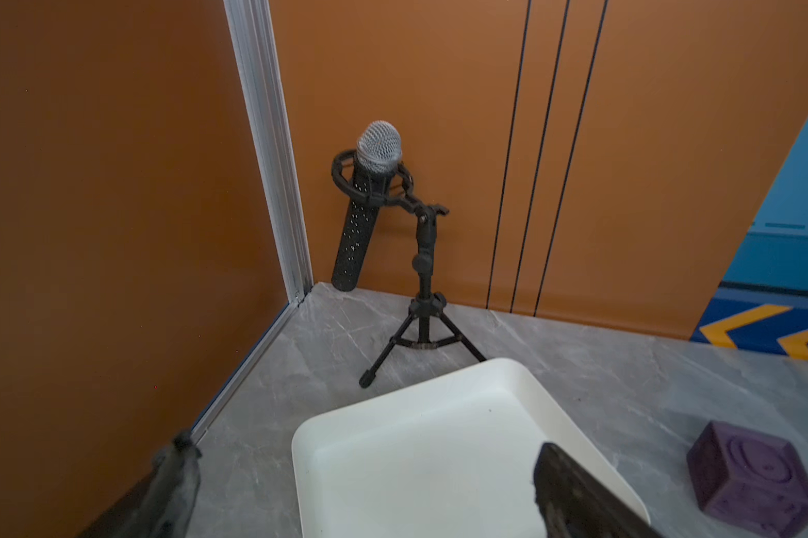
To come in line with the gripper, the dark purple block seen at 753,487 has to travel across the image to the left.
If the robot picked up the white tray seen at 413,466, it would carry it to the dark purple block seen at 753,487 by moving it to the right in the frame.
